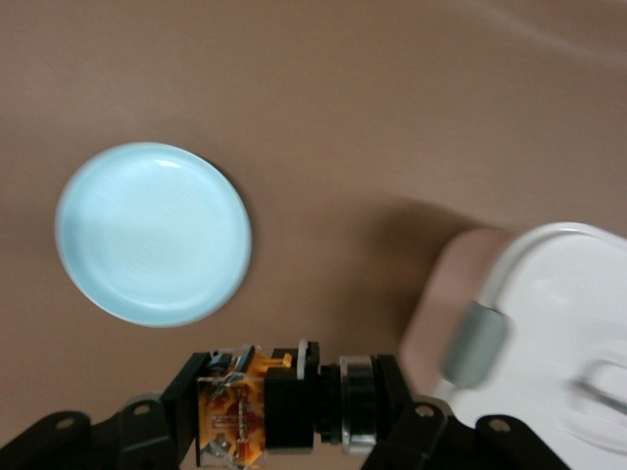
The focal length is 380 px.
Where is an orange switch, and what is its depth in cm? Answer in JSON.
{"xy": [246, 405], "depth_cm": 13.1}
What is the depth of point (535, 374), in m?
0.300
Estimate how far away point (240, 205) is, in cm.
38.3
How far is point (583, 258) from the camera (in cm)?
28.9
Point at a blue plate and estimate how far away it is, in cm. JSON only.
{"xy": [152, 234], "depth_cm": 39.0}
